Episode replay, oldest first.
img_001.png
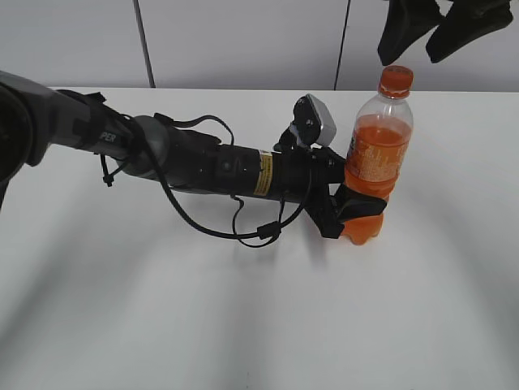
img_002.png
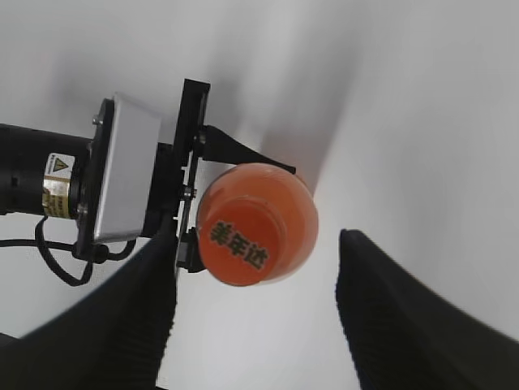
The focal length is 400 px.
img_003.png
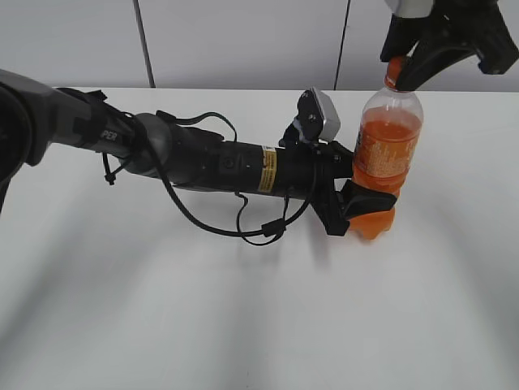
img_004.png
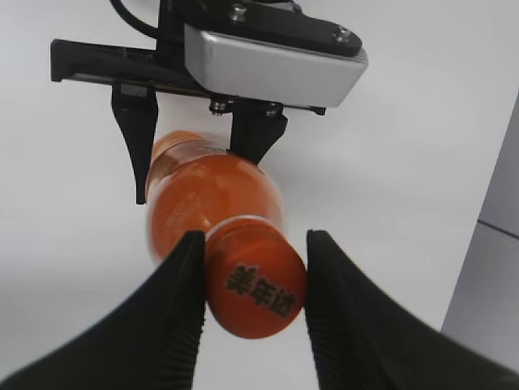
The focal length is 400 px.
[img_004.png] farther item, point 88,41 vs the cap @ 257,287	point 88,41
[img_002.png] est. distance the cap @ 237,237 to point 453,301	29.5 centimetres
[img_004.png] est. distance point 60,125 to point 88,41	6.8 centimetres
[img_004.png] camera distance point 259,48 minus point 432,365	9.2 centimetres
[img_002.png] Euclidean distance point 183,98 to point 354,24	18.4 centimetres
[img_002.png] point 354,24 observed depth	35.7 centimetres
